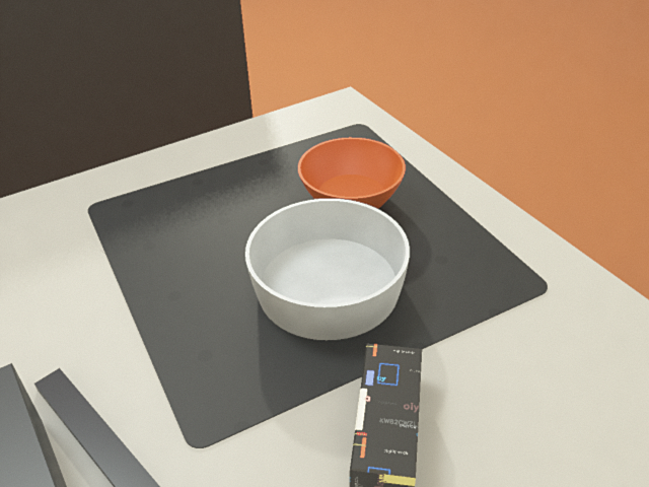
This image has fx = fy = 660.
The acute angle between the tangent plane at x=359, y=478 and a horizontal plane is 90 deg.
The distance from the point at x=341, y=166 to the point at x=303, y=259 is 11 cm.
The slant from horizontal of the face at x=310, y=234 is 79 deg.
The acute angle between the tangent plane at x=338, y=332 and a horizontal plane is 80 deg.
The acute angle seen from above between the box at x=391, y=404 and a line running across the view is 81 deg.
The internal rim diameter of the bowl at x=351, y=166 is 8 cm.
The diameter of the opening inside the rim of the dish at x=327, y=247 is 10 cm.
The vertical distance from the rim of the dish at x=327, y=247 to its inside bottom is 3 cm.
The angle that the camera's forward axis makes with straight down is 49 deg.
